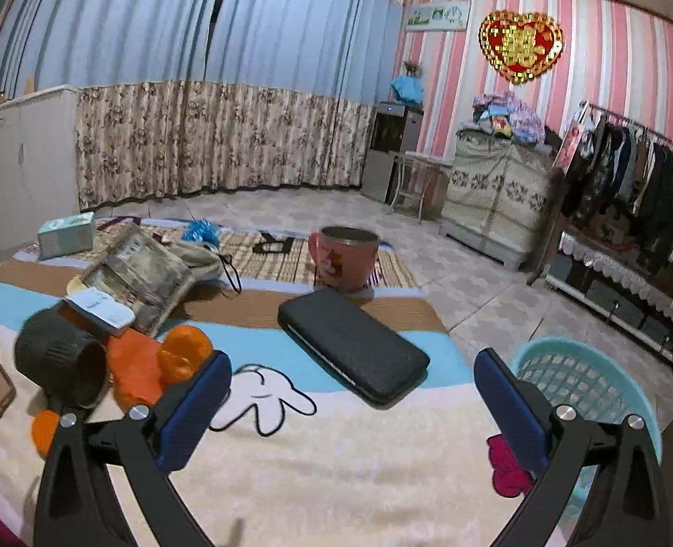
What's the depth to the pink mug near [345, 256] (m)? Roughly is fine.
Approximately 0.35 m.
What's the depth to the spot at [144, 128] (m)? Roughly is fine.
Approximately 1.68 m.
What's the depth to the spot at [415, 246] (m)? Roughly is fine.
Approximately 1.95 m.
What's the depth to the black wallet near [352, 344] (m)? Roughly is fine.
Approximately 0.27 m.
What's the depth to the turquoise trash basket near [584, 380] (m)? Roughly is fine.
Approximately 0.29 m.
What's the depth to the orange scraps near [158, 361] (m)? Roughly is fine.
Approximately 0.19 m.
